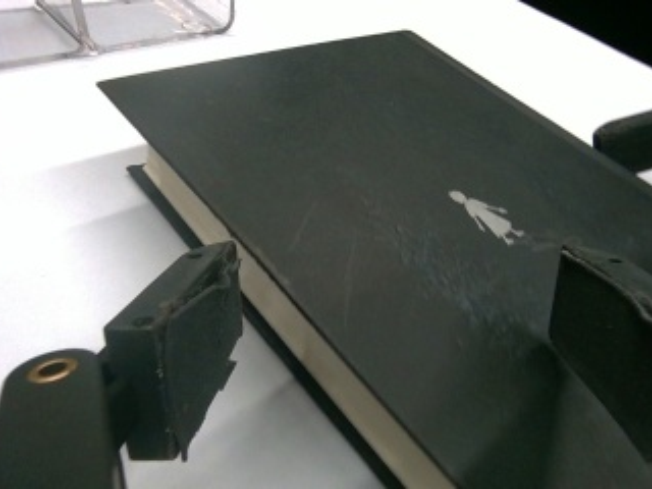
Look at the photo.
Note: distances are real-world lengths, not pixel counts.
**dist the spot at column 225, row 327 to the spot at column 121, row 400?**
2.8 cm

**dist the spot at column 644, row 379 to the spot at column 178, row 437?**
7.7 cm

**dist the spot at column 102, row 420 to the spot at column 498, row 357?**
11.0 cm

**How much farther than the spot at column 102, row 420 is the spot at column 225, row 327 from the camera?**
3.5 cm

**Is the spot at column 498, row 357 or is the spot at column 76, row 377 the farther one from the camera?**
The spot at column 498, row 357

